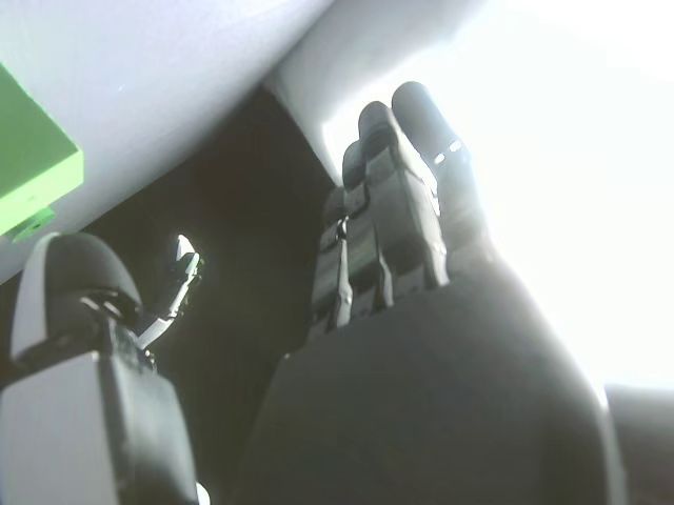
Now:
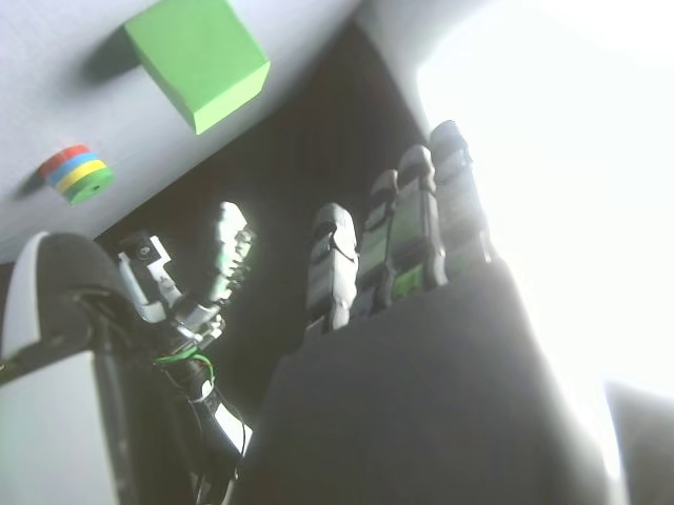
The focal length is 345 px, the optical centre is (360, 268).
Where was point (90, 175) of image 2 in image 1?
[30, 215]
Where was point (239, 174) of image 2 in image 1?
[152, 218]
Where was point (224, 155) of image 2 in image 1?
[135, 200]
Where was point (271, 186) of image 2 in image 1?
[186, 229]
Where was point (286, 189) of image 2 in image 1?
[203, 231]
